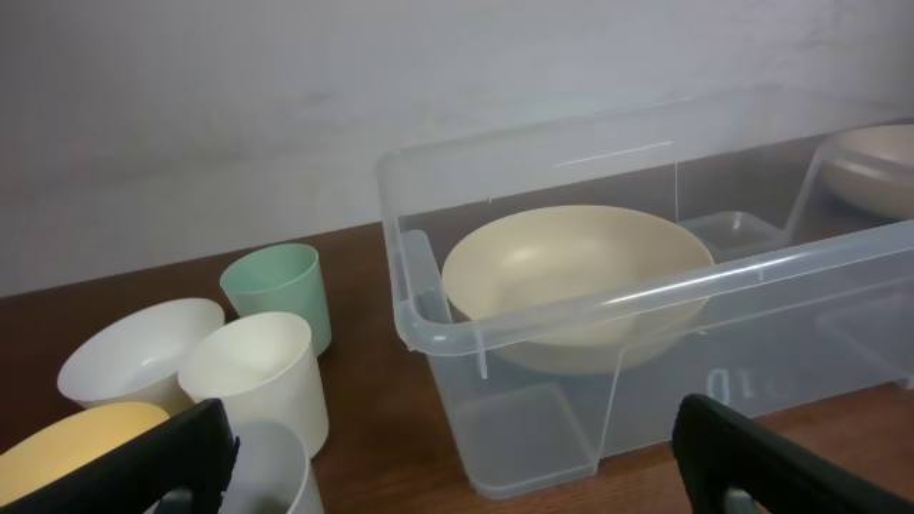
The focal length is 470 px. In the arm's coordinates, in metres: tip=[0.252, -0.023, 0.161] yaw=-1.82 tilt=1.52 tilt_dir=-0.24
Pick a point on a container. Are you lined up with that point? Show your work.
Container: at (429, 309)
Where the gripper would land if it went straight down: below the picture
Gap right in the picture ~ -0.019 m
Gap up in the picture ~ 0.104 m
Picture right, in the arm's axes = (cos(yaw), sin(yaw)) = (cos(-1.82), sin(-1.82)) = (-0.247, -0.969)
Picture up, in the arm's axes = (-sin(yaw), cos(yaw)) = (0.969, -0.247)
Move = gap right * picture right + gap up * picture up = -0.019 * (-0.247, -0.969) + 0.104 * (0.969, -0.247) = (0.105, -0.007) m
Target = tip + move = (0.252, -0.023) + (0.105, -0.007) = (0.357, -0.030) m
Length of the move = sqrt(0.105**2 + (-0.007)**2) = 0.105 m
Lined up (within 0.02 m)? 0.105 >= 0.02, so no
